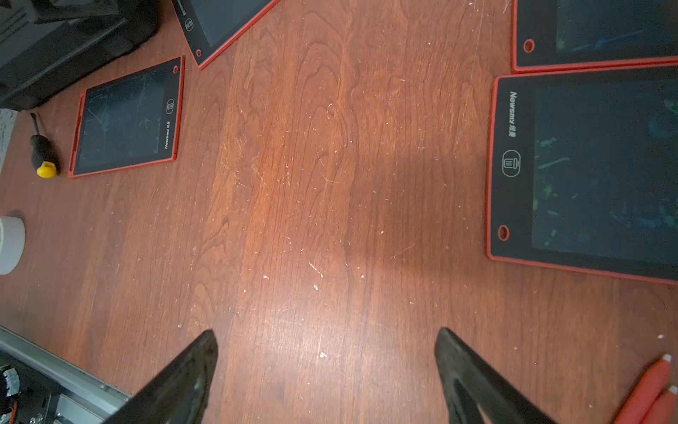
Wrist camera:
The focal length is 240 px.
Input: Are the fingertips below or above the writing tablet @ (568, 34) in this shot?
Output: below
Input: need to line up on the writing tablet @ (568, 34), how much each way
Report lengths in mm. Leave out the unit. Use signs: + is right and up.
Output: (192, 120)
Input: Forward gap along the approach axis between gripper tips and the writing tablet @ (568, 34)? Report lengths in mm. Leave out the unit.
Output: 170
